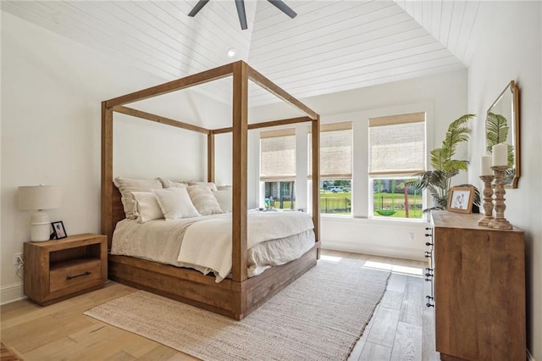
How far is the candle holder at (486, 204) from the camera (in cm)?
174.5
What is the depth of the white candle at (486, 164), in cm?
175.8
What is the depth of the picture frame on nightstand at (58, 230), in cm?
273.2
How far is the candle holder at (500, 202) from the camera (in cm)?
162.3
